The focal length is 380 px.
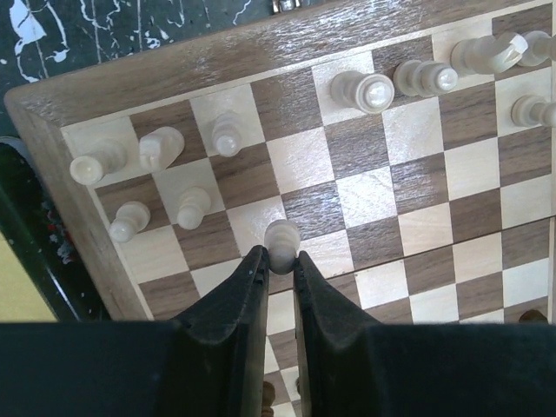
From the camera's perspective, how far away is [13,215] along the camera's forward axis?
0.17 m

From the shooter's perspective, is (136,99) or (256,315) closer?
(256,315)

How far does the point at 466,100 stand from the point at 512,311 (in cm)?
14.6

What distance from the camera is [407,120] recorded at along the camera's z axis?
194 millimetres

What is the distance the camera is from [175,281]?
8.51 inches

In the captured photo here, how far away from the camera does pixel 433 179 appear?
0.21 metres

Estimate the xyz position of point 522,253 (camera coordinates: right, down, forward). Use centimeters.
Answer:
(15.2, 2.8, 22.7)

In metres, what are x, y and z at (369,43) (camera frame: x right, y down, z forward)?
(0.044, -0.080, 0.180)

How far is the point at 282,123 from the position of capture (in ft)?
0.62

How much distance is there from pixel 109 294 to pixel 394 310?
0.17m

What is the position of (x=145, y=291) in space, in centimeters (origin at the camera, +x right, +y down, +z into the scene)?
(-7.6, 4.8, 21.7)

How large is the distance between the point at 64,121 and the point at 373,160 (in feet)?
0.51

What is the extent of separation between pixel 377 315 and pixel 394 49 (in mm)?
155

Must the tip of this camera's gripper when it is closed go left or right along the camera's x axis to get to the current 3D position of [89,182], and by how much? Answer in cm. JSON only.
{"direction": "left", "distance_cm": 8.2}

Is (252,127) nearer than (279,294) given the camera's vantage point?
Yes

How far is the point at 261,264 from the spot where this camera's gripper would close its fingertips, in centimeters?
2.8

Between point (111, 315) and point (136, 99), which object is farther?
point (111, 315)

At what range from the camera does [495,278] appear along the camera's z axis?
233mm

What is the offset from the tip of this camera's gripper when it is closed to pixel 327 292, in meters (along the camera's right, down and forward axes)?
(0.012, 0.002, -0.054)

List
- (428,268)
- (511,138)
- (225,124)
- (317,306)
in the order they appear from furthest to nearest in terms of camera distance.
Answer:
(428,268) > (511,138) > (225,124) > (317,306)

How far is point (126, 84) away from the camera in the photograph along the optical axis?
0.18 m

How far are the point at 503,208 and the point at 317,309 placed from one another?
181mm

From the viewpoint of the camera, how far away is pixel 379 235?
0.707 feet

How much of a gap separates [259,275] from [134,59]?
126 mm

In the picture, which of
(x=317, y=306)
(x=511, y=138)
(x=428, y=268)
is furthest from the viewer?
(x=428, y=268)

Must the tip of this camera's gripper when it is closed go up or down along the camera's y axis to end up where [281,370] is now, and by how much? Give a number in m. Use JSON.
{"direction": "down", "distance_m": 0.087}

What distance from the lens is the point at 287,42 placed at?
17.7 centimetres
